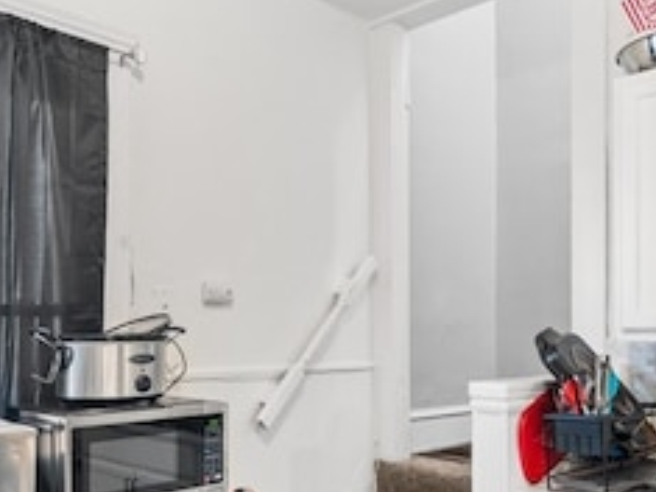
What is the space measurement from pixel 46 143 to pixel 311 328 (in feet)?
4.33

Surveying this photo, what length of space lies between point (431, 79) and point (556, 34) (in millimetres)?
709

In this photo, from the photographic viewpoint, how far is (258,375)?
267cm

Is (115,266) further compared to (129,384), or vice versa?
(115,266)

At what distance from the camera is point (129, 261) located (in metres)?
2.28

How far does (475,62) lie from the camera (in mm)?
4124

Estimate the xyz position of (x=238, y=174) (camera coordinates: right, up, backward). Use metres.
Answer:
(-0.35, 0.25, -2.70)

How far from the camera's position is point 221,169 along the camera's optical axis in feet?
8.68

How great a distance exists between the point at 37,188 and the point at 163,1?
0.88m

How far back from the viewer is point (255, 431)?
8.64 feet

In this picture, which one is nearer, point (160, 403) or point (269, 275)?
point (160, 403)

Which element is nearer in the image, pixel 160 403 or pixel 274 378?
pixel 160 403

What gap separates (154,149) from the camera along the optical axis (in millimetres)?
2430

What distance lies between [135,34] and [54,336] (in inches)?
41.7

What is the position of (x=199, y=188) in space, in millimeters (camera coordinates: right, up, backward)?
(-467, 188, -2562)

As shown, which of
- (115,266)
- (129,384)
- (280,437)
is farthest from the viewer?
(280,437)

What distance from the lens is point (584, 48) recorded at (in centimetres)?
265

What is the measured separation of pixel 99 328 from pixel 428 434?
1.87m

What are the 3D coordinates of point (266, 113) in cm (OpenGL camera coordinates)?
(-25, 49, -284)

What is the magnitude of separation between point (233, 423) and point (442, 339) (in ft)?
4.92

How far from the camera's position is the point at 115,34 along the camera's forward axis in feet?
7.52

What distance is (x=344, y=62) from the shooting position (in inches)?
127

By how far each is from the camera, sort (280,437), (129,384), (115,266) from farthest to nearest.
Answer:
(280,437) → (115,266) → (129,384)
